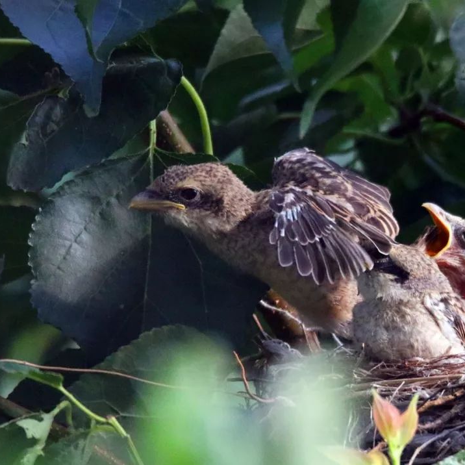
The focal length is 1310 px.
I need the width of the nestling chick seen at column 284, row 226. In millimetres, please. Roughly is fine. Digits only.
Answer: 53
Please check if the large dark leaf seen at column 127, row 266's width goes beyond 120mm.
Answer: no
How far is the nestling chick seen at column 284, row 226 from where the picture was taken? In millimetres, please. Roughly is fine. Digits only.
Answer: 468
